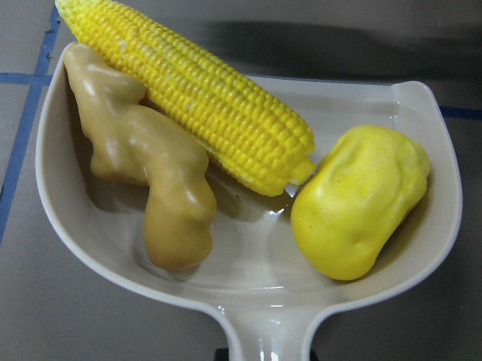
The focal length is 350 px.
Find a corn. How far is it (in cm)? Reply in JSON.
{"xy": [250, 131], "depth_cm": 18.8}
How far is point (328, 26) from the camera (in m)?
0.307
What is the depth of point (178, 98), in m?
0.194
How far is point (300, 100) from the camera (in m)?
0.249
